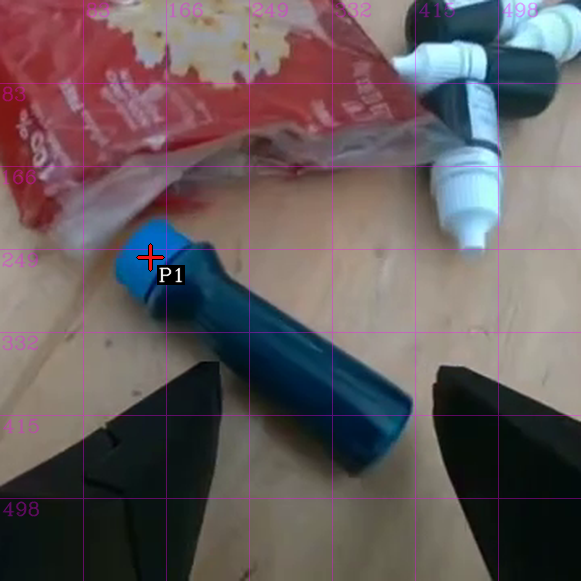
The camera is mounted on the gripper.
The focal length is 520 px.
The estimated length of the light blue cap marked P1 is 1.5 centimetres.
